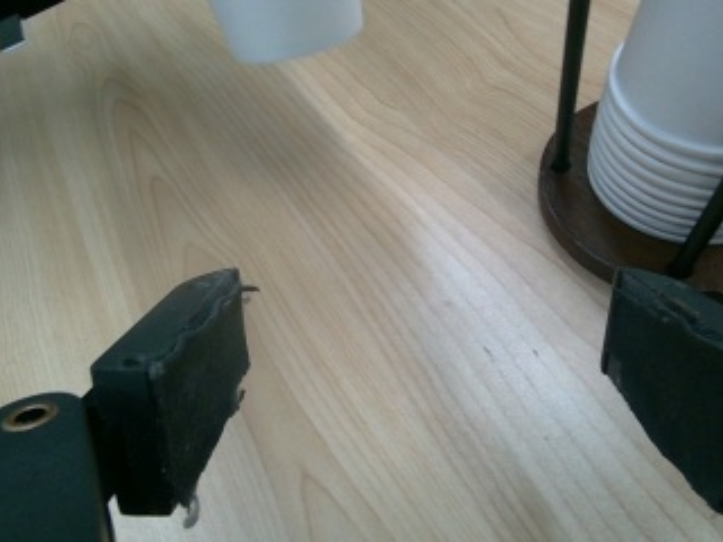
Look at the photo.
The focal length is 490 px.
- camera range to the spot at pixel <98, 317>: 233 millimetres
- distance from camera to the spot at pixel <21, 299>: 250 millimetres
- lens-to-spot at pixel <358, 333> distance: 200 millimetres
- closest between the spot at pixel <654, 296> and the spot at pixel <321, 240>: The spot at pixel <654, 296>
- 3D dist the spot at pixel <161, 459> to the spot at pixel <321, 240>: 167 millimetres
